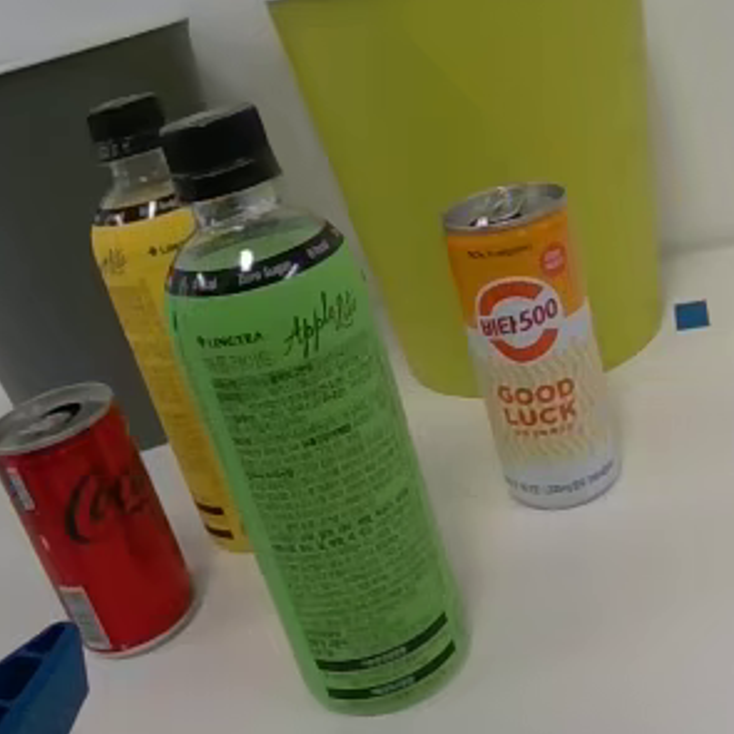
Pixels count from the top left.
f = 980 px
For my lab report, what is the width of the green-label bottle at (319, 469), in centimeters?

That'd be about 5.9cm.

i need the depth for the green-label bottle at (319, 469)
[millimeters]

Roughly 297mm.

